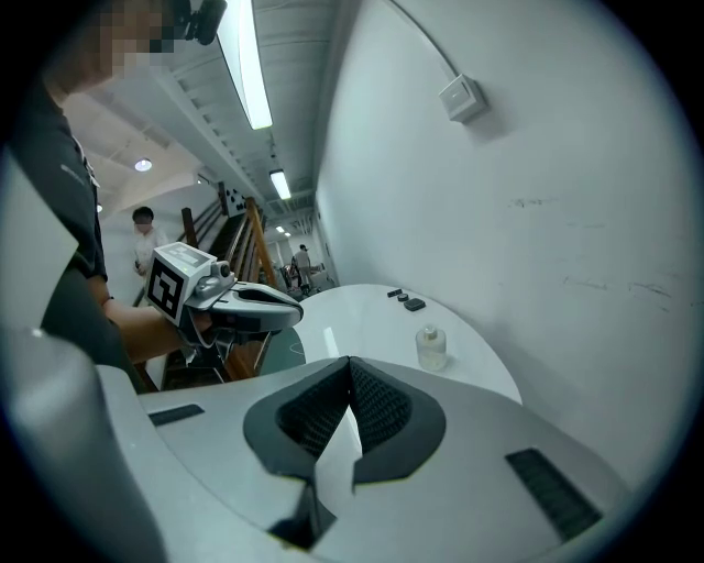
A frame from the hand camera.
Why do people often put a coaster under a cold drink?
A coaster protects the table from water marks left by the damp glass.
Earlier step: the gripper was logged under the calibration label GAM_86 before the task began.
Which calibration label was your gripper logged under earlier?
Your gripper was logged under the calibration label GAM_86.
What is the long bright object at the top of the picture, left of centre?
It is a ceiling light.
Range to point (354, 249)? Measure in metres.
~1.61 metres
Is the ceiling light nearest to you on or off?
The ceiling light nearest to you is on.
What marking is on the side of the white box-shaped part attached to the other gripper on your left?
A black and white square marker
